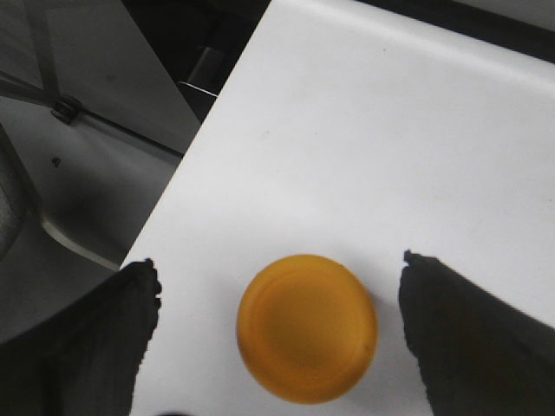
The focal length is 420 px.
### What distance separates pixel [336, 251] from pixel [328, 167] in centimetres? A rough figure will do. Don't use digits.
four centimetres

### Need depth of pixel [328, 167] from the camera. (in centimetres) A rough figure will do. Don't use digits.
twenty-one centimetres

### Camera-to-pixel [421, 397] range in centimetres? A rough figure will do. Don't use digits.
seventeen centimetres

### Range to pixel [336, 251] in centimetres? A rough figure will do. Don't use digits.
nineteen centimetres

